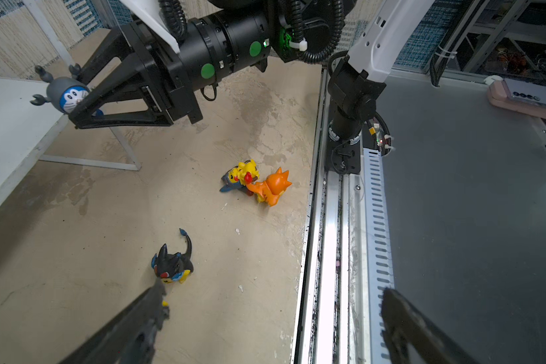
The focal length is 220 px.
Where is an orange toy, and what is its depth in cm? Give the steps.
Position in the image: (269, 189)
Opposite edges: (266, 177), (278, 200)
Size in pixels = √((278 - 266)² + (200 - 177)²) = 26 px
True size ≈ 4.2 cm
Depth = focal length × true size / size in pixels = 220 × 4.2 / 26 = 35.5 cm
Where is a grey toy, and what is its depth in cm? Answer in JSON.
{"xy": [66, 90], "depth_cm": 18.4}
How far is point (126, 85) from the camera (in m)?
0.189
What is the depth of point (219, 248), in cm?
35.0
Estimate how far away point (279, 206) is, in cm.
39.5
